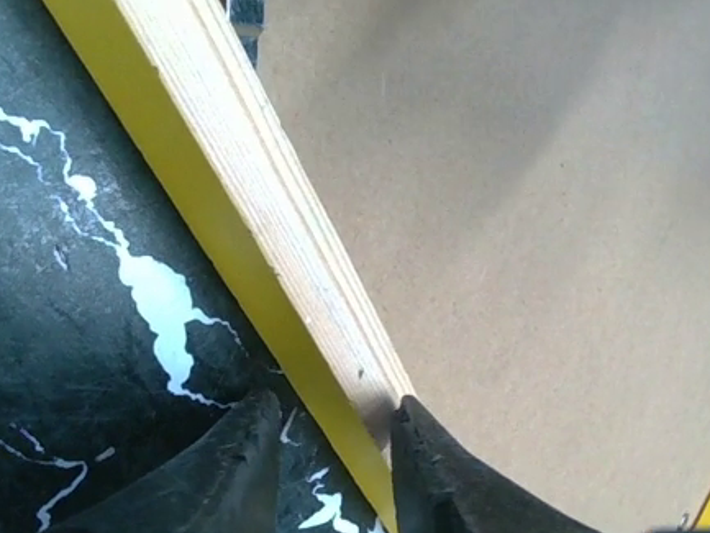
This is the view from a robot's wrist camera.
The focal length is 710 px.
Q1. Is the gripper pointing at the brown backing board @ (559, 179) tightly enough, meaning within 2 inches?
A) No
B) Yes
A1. A)

